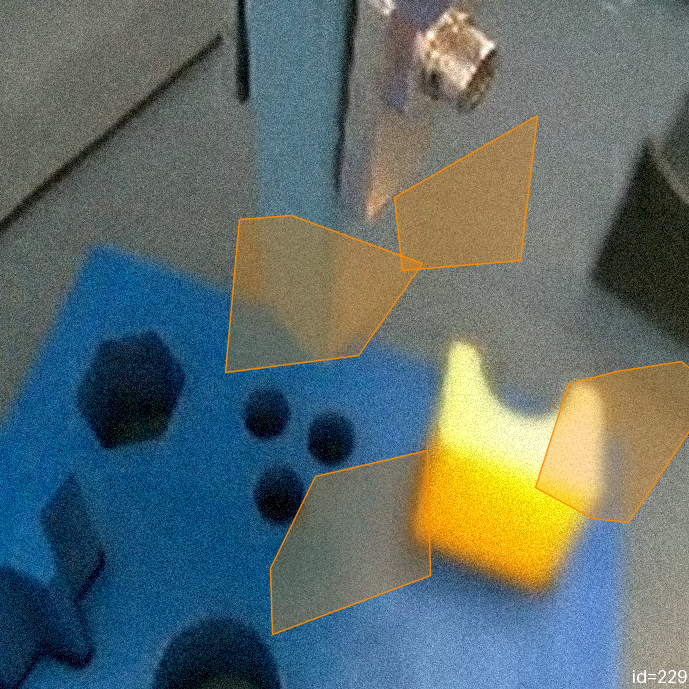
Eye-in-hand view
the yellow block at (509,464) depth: 0.22 metres.
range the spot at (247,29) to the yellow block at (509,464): 0.13 metres.
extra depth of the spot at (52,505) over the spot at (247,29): 0.06 metres.
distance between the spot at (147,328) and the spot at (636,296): 0.25 metres.
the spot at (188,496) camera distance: 0.26 metres.
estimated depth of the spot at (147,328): 0.29 metres.
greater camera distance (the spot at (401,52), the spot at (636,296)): The spot at (636,296).
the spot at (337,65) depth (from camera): 0.13 metres.
